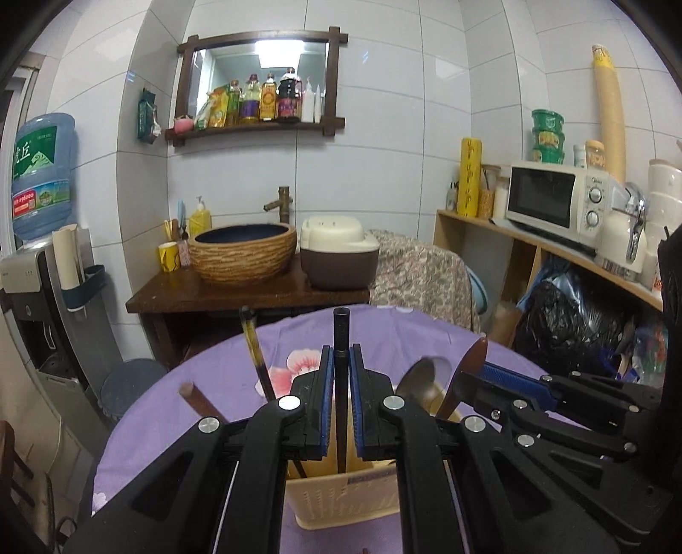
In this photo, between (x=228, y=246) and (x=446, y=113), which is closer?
(x=228, y=246)

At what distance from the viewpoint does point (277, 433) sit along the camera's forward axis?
65mm

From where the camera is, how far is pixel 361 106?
962mm

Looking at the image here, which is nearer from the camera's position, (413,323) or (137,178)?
(413,323)

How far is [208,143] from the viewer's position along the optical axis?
0.89 m

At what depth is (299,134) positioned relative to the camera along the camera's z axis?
96.7 centimetres

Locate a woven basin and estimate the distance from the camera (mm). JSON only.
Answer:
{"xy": [243, 250], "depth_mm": 687}

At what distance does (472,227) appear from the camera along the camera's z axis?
3.980ft

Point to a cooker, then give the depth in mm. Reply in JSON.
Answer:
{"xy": [336, 255], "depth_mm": 681}

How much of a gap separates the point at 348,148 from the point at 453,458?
45.92 inches

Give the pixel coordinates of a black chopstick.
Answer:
[341,341]

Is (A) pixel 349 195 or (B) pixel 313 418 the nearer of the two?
(B) pixel 313 418

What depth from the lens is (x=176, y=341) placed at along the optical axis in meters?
0.76

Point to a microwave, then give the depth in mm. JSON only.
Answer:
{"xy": [554, 195], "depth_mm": 619}

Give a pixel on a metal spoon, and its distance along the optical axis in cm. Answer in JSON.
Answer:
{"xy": [417, 379], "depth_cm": 18.4}

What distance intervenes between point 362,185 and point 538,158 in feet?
2.55

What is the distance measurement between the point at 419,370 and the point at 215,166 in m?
1.12

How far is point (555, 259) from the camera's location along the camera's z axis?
0.62 m

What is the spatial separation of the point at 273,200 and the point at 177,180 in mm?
459

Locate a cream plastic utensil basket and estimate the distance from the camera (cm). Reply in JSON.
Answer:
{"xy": [341, 498], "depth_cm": 14.6}

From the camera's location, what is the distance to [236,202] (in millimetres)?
1019

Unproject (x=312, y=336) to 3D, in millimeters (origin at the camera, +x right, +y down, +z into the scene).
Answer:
(-59, 98, 506)

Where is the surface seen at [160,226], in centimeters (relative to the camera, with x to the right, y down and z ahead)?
(-75.4, -24.9, 87.6)
